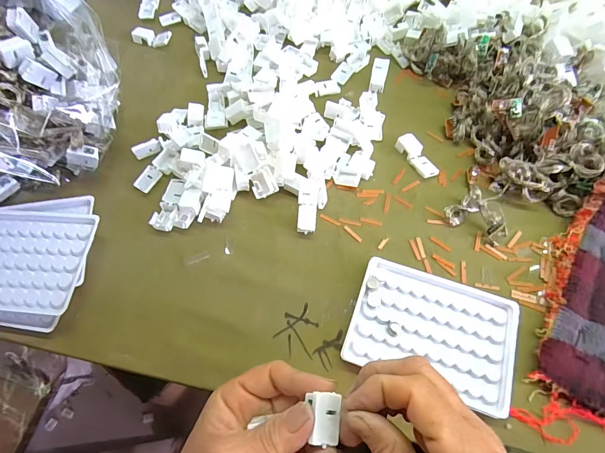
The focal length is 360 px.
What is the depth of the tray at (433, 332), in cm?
30.8
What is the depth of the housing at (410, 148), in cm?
39.4
